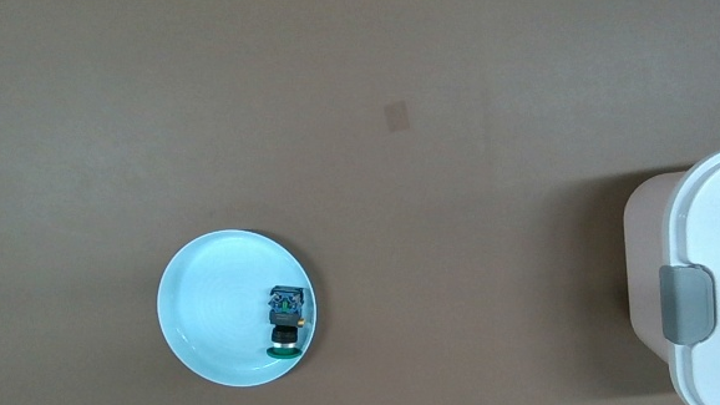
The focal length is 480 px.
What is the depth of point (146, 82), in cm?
53.6
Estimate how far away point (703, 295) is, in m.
0.382
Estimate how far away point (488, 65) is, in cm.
51.1
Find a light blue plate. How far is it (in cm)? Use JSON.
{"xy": [218, 282], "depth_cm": 56.5}
